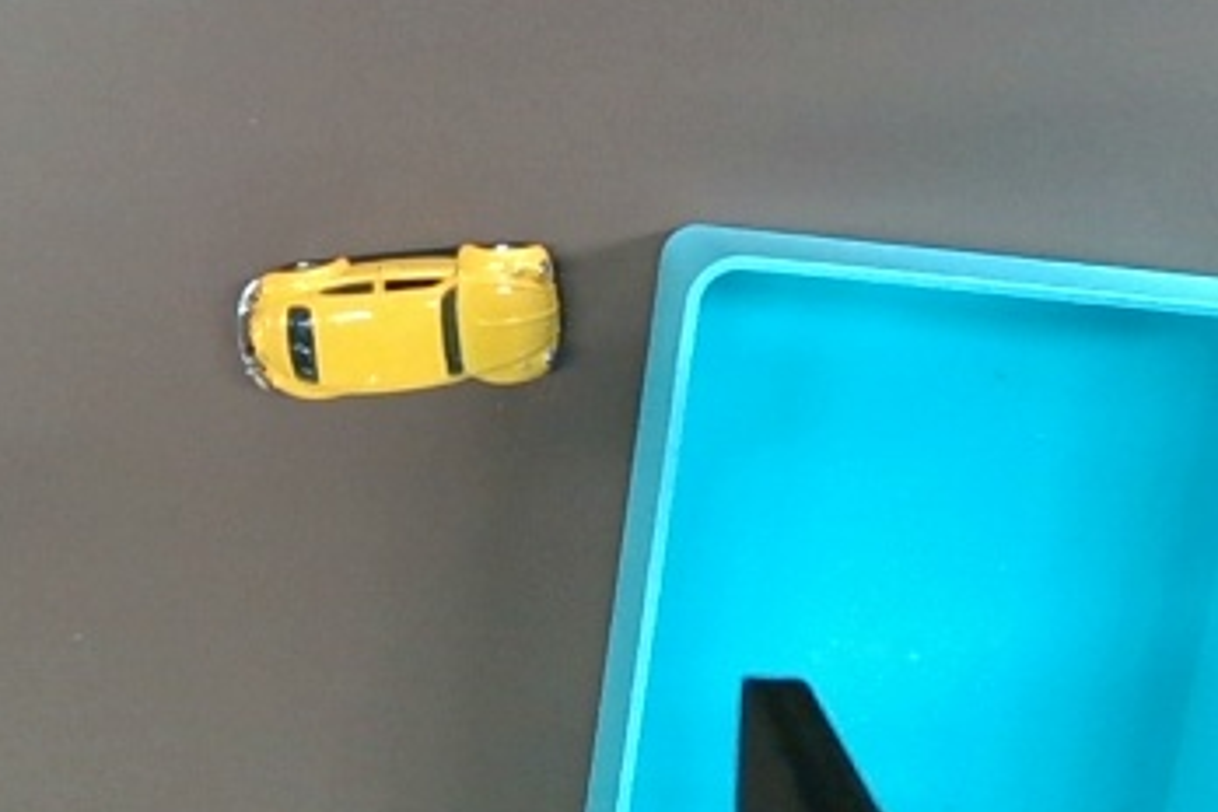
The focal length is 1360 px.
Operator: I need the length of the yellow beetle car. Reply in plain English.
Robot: The real-world length of the yellow beetle car comes to approximately 11.1 cm.
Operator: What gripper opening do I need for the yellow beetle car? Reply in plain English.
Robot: Edge to edge, the yellow beetle car spans 4.6 cm.
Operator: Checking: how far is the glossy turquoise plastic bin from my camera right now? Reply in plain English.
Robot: In camera coordinates, the glossy turquoise plastic bin has a depth of 49.2 cm.
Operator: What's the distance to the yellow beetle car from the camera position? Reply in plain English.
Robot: From the look of it, the yellow beetle car is 44.8 cm from the camera.
